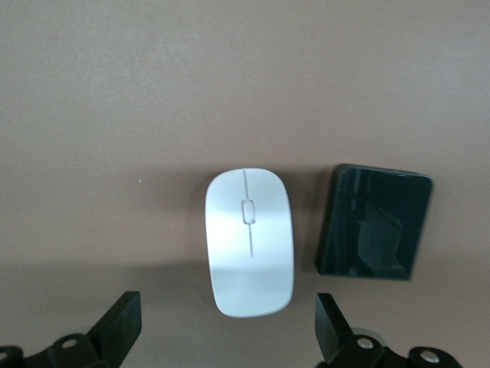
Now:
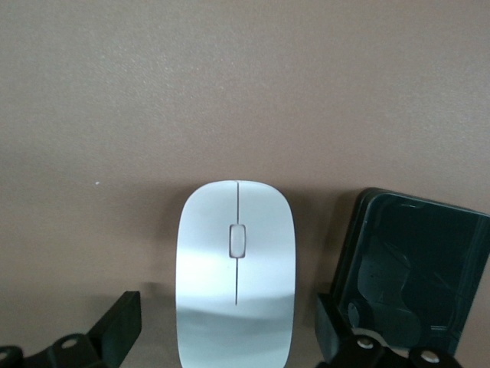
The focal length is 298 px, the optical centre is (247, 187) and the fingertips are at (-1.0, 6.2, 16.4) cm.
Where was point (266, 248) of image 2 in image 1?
[269, 215]
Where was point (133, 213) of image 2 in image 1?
[168, 200]
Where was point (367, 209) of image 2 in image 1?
[340, 180]
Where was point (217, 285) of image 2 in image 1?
[237, 244]
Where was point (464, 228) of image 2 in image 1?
[410, 187]
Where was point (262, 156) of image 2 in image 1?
[260, 149]
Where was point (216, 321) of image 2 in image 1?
[239, 274]
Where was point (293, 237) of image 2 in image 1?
[288, 206]
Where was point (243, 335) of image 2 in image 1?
[259, 280]
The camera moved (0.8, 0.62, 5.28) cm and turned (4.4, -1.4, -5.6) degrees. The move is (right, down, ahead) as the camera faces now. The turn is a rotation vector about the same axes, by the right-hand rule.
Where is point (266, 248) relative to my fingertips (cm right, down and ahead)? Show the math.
Match in image 1: (269, 215)
Lens distortion: small
Without the rotation = (269, 215) rotated by (-4.4, 1.4, 5.6) degrees = (273, 241)
Shift in x = 273 - 266 = 7 px, too small to triangulate
Depth by eye ~ 14.5 cm
Right of the camera = (x - centre x) * depth / focal length = (266 - 247) * 14.5 / 298 = 0.9 cm
Down from the camera = (y - centre y) * depth / focal length = (248 - 187) * 14.5 / 298 = 3.0 cm
Offset = (right, down, depth) - fingertips = (0.9, 3.0, 14.5) - (-1.0, 6.2, 16.4) = (1.9, -3.2, -1.9) cm
Would the fingertips close on that exact spot? no
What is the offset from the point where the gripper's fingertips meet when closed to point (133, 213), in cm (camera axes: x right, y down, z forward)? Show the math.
Match in image 1: (168, 200)
Lens distortion: small
Without the rotation = (168, 200) rotated by (-4.4, 1.4, 5.6) degrees = (173, 215)
Shift in x = 173 - 133 = 40 px
Pixels from centre = 173 - 247 = -74 px
Depth = (focal length * move right - pixels from centre * move ahead) / shift = (298 * 0.8 - (-74) * 5.28) / 40 = (238.4 - (-390.72)) / 40 = 629.12 / 40 = 15.7 cm
Right of the camera = (x - centre x) * depth / focal length = (133 - 247) * 15.7 / 298 = -6.0 cm
Down from the camera = (y - centre y) * depth / focal length = (213 - 187) * 15.7 / 298 = 1.4 cm
Offset = (right, down, depth) - fingertips = (-6.0, 1.4, 15.7) - (-1.0, 6.2, 16.4) = (-5.0, -4.8, -0.7) cm
Would the fingertips close on that exact spot? no
